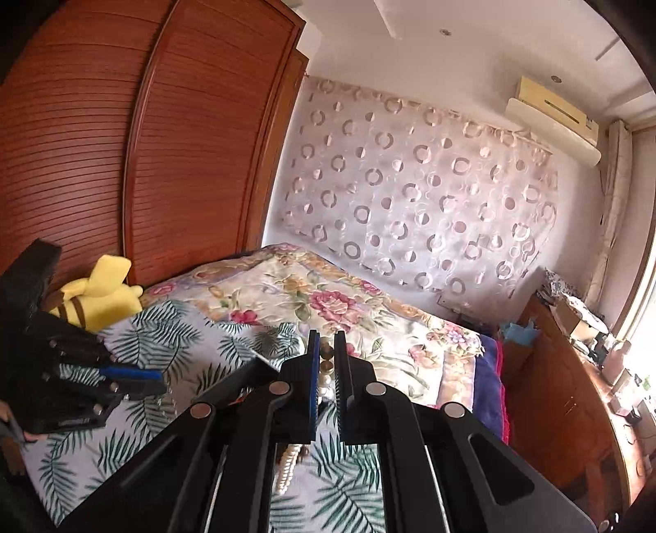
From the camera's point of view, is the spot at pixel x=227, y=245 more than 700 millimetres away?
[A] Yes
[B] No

[A] Yes

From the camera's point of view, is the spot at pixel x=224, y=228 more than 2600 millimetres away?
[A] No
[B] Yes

[A] No

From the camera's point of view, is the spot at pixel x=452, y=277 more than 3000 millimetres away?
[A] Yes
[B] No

[B] No

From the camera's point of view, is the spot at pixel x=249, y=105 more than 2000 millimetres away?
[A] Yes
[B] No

[B] No

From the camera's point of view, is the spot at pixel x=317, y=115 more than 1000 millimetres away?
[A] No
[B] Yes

[B] Yes

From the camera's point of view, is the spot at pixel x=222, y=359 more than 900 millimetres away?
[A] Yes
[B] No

[B] No

